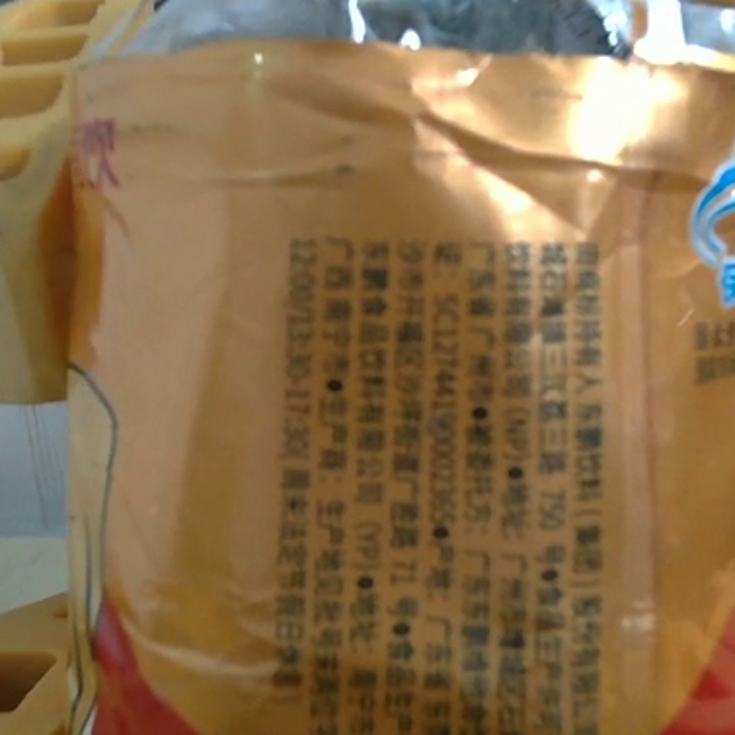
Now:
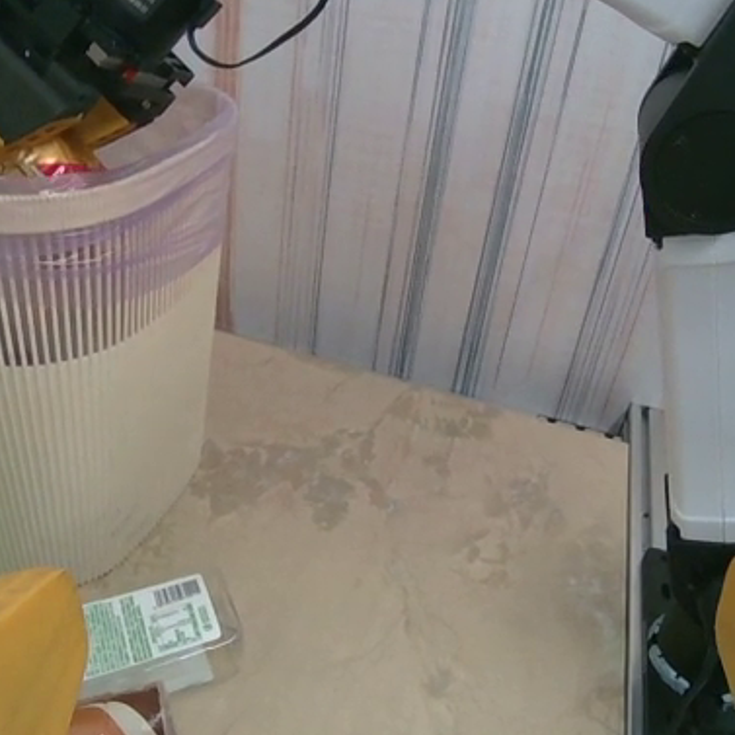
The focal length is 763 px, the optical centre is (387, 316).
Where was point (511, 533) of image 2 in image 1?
hidden
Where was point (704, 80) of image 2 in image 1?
moved
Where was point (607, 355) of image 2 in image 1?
hidden
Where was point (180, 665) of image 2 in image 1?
out of view
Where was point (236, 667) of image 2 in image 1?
out of view
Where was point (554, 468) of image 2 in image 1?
hidden
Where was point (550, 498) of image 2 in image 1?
hidden
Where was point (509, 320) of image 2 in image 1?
hidden
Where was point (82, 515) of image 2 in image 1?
out of view
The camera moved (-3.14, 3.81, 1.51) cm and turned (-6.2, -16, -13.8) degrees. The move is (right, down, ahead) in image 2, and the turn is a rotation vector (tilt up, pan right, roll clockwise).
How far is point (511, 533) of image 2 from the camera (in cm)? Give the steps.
In image 1: hidden, so can't triangulate
Depth ≈ 62.4 cm
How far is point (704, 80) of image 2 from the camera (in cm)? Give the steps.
In image 1: it moved, so can't triangulate
Depth ≈ 33.3 cm
